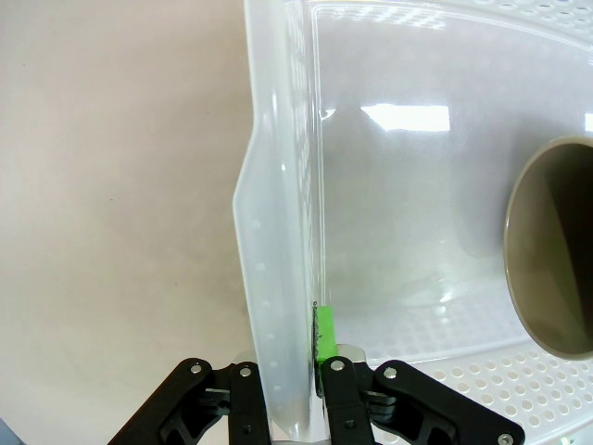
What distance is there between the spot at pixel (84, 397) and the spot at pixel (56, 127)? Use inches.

9 inches

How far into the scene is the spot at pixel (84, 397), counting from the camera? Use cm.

22 centimetres

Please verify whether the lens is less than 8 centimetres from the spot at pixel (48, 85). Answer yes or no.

no

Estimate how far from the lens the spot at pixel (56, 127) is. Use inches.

6 inches

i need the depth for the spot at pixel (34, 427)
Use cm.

26 centimetres

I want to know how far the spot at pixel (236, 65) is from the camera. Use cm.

14 centimetres

